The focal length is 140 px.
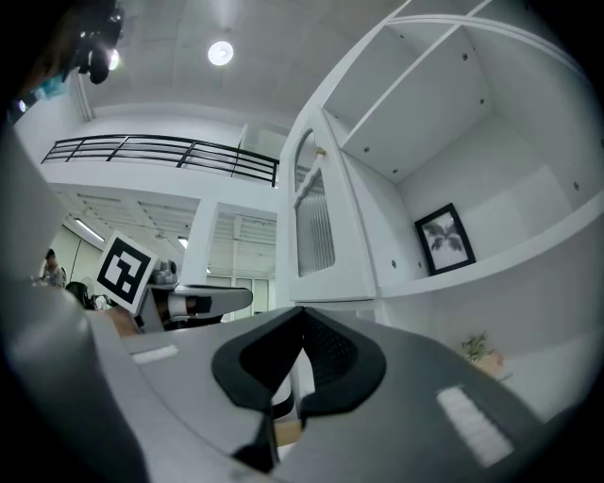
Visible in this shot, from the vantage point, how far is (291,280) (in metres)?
0.41

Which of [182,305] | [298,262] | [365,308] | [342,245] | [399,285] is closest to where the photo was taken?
[182,305]

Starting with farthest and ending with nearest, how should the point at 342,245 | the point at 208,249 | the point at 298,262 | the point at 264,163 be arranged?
the point at 264,163, the point at 208,249, the point at 298,262, the point at 342,245

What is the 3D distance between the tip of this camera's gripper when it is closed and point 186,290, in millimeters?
121

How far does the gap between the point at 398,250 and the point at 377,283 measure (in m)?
0.10

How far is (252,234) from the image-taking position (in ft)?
8.63

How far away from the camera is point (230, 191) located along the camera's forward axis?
1.64 meters

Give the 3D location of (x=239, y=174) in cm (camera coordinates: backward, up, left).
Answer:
(-206.9, 104.1, 104.3)

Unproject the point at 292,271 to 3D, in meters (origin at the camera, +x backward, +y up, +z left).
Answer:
(-0.415, -0.095, 0.035)

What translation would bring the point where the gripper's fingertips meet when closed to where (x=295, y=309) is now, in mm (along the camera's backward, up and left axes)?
(7, 0, -1)

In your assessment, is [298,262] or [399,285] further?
[298,262]

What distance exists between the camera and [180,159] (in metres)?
1.59

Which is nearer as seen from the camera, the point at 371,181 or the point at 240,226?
the point at 371,181

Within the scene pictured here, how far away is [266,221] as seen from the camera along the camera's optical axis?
2272 millimetres

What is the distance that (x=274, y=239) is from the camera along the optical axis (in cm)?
289.4

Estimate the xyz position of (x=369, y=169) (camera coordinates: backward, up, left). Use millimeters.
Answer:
(-327, 181, -169)

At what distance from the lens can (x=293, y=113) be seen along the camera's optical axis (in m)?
2.87

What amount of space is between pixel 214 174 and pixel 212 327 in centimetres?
210.0

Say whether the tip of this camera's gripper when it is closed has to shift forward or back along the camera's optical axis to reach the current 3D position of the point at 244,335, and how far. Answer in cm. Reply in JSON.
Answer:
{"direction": "back", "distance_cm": 4.4}

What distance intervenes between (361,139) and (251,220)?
2183 millimetres

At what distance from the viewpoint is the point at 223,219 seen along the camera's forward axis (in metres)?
2.06

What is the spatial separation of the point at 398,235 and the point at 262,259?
389.9 centimetres

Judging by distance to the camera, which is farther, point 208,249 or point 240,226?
point 240,226

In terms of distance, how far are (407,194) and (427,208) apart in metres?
0.08

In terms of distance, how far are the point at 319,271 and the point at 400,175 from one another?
37.2 cm

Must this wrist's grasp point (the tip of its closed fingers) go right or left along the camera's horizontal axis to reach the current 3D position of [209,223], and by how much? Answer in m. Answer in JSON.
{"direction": "left", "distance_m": 1.041}

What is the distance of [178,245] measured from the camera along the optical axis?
2.91m
